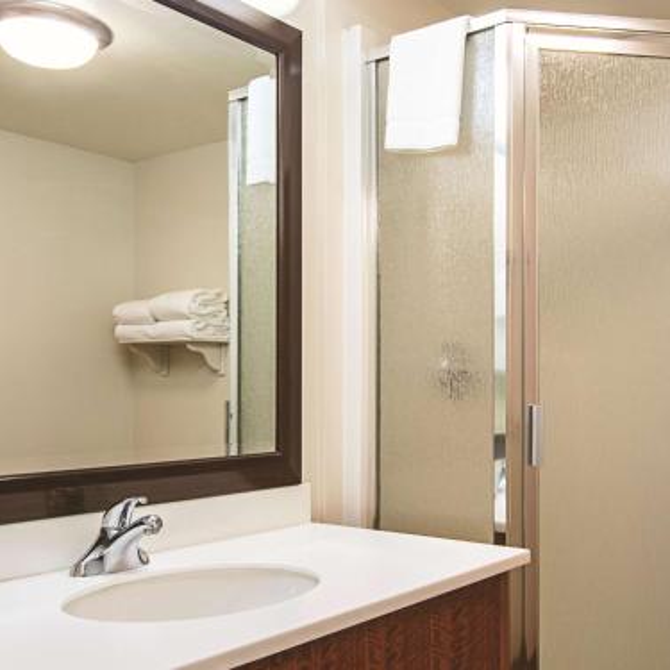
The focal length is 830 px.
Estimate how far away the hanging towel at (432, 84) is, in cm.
186.1
